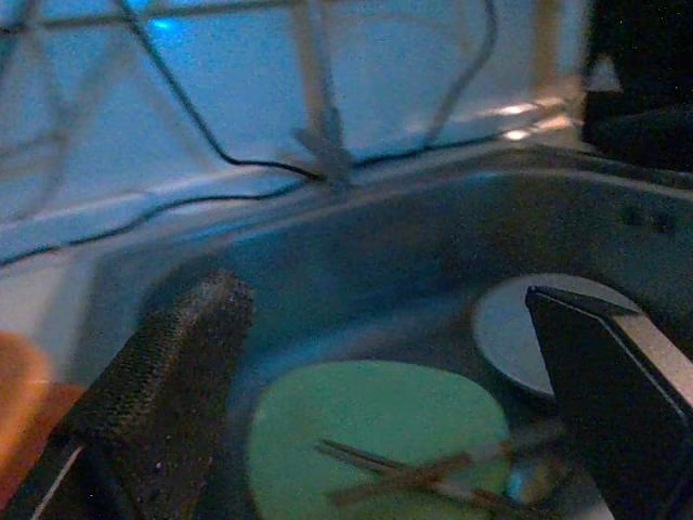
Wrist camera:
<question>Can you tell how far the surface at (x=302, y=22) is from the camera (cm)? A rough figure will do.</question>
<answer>46 centimetres</answer>
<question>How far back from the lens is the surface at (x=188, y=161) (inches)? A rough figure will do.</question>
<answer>19 inches</answer>
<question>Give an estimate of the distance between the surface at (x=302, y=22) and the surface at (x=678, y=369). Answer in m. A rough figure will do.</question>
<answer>0.49 metres</answer>
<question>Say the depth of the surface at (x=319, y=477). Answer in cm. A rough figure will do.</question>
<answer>37 centimetres</answer>
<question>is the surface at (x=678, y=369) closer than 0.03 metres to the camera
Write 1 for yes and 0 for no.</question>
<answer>0</answer>
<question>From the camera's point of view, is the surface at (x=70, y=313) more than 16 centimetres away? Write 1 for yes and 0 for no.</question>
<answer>1</answer>
